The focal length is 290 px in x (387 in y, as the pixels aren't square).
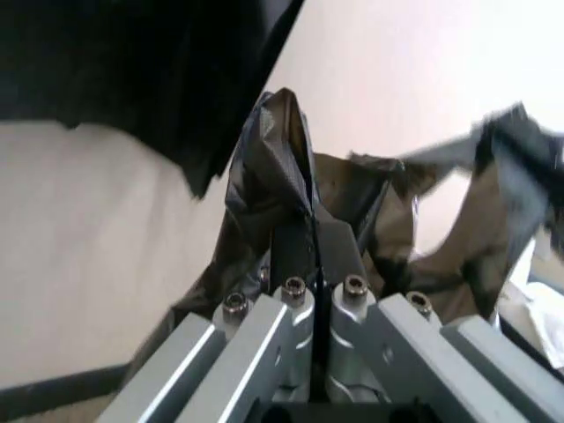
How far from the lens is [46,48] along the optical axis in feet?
0.680

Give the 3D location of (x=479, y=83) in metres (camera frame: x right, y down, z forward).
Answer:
(0.590, -0.291, 0.840)

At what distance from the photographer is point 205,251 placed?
20.38 inches

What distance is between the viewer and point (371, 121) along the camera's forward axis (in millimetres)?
629

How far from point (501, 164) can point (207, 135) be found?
0.300 metres

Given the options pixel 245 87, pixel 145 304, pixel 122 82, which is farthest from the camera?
pixel 145 304

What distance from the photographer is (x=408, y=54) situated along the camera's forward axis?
0.593 m

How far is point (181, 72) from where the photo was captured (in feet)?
1.000

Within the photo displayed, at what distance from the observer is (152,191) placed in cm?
40.5

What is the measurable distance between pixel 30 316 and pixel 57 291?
0.133ft

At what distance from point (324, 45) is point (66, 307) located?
1.600 feet

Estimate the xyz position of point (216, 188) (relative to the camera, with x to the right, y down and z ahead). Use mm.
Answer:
(-105, -32, 469)

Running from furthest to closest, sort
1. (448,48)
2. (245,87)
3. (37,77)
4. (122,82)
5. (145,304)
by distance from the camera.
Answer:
(448,48)
(145,304)
(245,87)
(122,82)
(37,77)

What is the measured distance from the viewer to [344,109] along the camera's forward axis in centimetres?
56.0

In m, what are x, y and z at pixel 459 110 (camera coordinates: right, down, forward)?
(0.540, -0.235, 0.858)

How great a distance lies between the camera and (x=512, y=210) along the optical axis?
6.91 inches

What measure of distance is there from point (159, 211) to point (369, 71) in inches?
16.74

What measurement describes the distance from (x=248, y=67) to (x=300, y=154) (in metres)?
0.229

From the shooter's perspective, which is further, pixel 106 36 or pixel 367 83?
pixel 367 83

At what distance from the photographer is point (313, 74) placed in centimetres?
47.3

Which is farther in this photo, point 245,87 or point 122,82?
point 245,87

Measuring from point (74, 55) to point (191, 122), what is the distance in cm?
13.2

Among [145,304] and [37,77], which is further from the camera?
[145,304]
